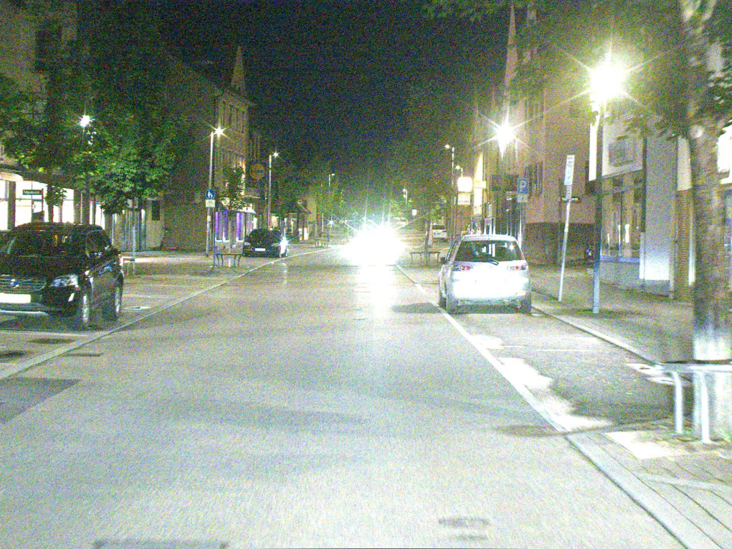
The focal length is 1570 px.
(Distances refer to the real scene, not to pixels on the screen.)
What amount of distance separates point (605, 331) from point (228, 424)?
12389mm

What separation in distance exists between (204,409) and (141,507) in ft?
17.5

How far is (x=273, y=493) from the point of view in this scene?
9.74 metres

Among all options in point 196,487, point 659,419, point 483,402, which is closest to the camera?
point 196,487

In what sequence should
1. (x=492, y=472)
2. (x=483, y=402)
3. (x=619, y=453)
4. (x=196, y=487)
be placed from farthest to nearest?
1. (x=483, y=402)
2. (x=619, y=453)
3. (x=492, y=472)
4. (x=196, y=487)

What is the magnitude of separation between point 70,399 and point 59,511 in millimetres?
6457

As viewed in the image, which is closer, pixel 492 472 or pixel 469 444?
pixel 492 472

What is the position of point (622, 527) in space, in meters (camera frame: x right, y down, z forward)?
(1.41, 1.38, 8.62)

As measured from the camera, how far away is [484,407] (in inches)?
581

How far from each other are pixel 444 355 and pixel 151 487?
10.8 meters

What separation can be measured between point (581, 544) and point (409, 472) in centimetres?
256

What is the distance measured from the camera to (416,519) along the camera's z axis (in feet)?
29.0

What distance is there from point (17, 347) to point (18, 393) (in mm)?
5488

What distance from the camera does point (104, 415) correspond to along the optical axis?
13952 mm

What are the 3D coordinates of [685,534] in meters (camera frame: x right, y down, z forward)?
(1.68, 1.36, 8.26)

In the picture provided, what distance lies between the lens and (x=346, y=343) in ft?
74.1

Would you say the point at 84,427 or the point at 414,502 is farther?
the point at 84,427

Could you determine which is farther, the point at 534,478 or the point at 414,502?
the point at 534,478

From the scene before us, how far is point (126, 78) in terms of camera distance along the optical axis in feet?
153

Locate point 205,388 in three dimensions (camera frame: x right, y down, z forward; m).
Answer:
(-1.67, 1.18, 16.37)

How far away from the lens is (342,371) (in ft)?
60.0

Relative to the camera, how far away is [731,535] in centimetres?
825

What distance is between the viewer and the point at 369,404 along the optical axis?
14925 mm
